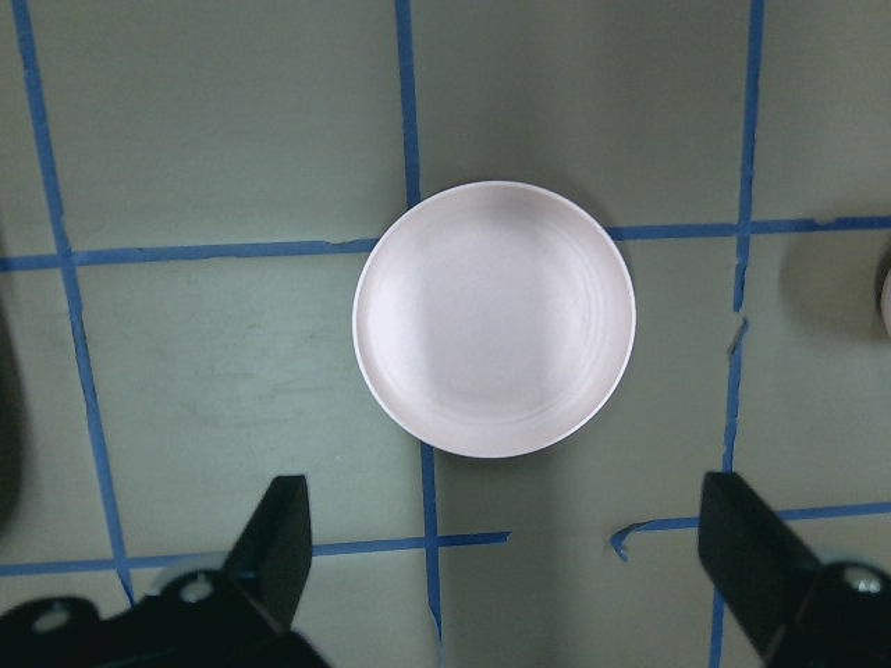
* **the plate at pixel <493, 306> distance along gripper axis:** 31.7 cm
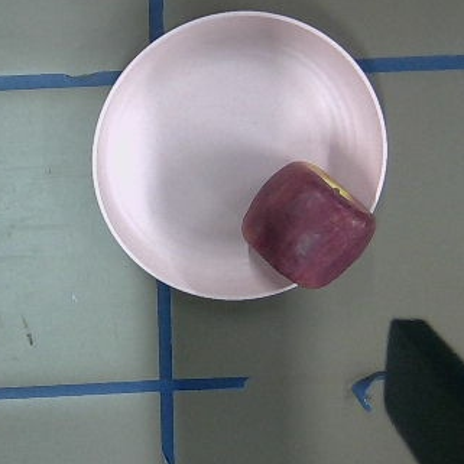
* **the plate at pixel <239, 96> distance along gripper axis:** 31.8 cm
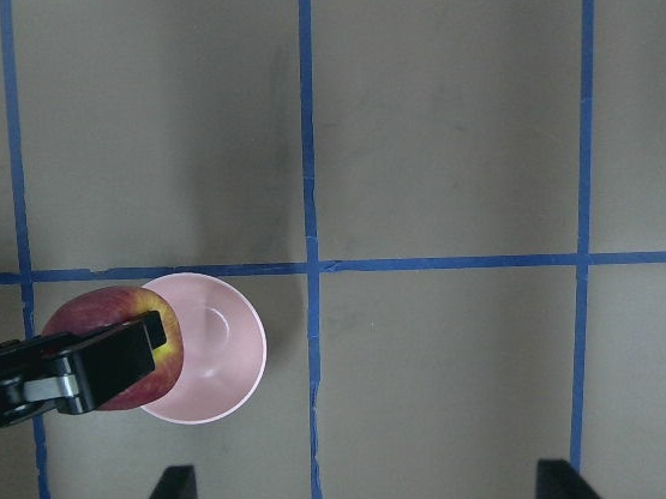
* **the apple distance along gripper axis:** 17.6 cm
